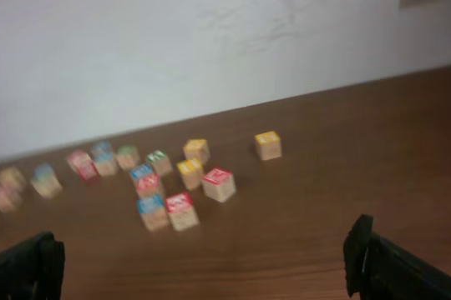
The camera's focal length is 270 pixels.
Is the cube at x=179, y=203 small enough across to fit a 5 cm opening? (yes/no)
yes
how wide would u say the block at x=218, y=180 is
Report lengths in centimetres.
approx. 4.7 cm
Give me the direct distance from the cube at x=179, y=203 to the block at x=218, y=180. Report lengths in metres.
approx. 0.061 m
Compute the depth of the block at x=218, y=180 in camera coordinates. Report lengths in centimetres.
approx. 35.7 cm
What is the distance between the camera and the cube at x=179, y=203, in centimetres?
approx. 33.7 cm
